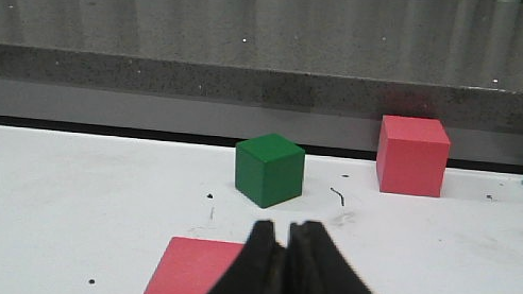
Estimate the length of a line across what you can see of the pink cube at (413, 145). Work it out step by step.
True span ≈ 7.9 cm
Opposite edges: (409, 193), (416, 118)
Span in the image = √((416 − 409)² + (193 − 118)²) = 75 px
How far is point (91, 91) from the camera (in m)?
0.580
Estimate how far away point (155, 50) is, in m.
0.586
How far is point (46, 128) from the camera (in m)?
0.602
